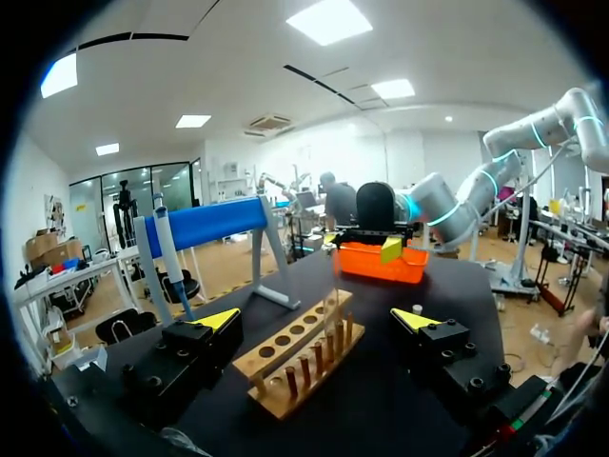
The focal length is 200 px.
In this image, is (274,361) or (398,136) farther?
(398,136)

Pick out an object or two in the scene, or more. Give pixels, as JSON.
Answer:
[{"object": "rack", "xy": [300, 357]}]

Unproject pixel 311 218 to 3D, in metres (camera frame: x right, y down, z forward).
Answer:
(-0.032, -0.215, 2.171)

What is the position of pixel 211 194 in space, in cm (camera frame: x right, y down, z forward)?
(-248.8, -106.1, 436.4)

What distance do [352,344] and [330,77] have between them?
10.020ft

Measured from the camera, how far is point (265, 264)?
9.519 ft

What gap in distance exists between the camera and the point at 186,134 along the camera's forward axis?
10.925 feet

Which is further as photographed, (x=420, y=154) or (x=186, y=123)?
(x=420, y=154)

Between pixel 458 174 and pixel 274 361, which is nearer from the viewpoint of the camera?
pixel 274 361

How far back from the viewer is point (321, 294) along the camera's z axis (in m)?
0.534

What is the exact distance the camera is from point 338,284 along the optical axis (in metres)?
0.581

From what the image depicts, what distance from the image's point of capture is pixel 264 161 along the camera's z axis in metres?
5.375

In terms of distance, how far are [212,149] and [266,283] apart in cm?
480.7

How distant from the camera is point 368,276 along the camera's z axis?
614 millimetres

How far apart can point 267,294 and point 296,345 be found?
0.291m

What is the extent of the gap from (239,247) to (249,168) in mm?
2400

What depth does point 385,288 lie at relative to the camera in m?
0.532

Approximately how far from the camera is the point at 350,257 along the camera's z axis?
0.623 meters
